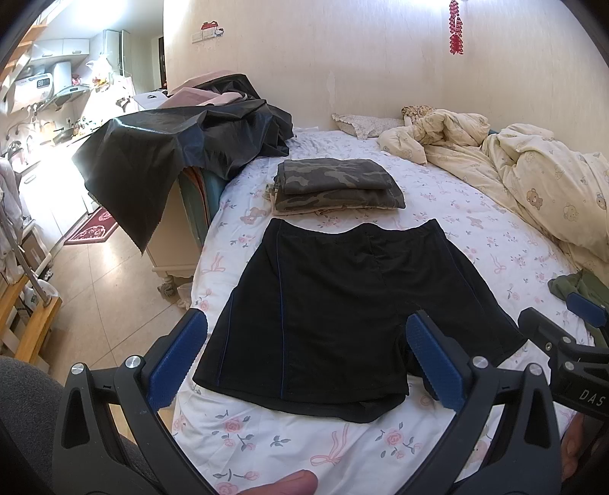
The spot at <430, 403> vs the spot at <151, 187>: is the first one nearer the camera?
A) No
B) Yes
-> B
Let me know how far beyond the spot at <297, 306> the spot at <366, 117> sits along the viewing direction.
A) 115.3 centimetres
B) 66.7 centimetres
-> A
I'm wondering how far the spot at <439, 159> is from the spot at <297, 306>.
A) 50.3 centimetres
B) 104.1 centimetres
-> B
Need depth of the spot at <398, 324> from the camera.
A) 47.6 centimetres
B) 32.1 centimetres
-> B
please estimate depth for the spot at <220, 78>
A) 76.0 centimetres
B) 115.4 centimetres
-> B
What's the camera's distance to the spot at <439, 159>?
A) 95.6 centimetres
B) 146.6 centimetres
-> A
If you stretched a string from the spot at <366, 117> straight to the spot at <220, 78>, how long would it be?
A) 209.6 centimetres
B) 408.4 centimetres
C) 795.9 centimetres
D) 107.6 centimetres
-> D
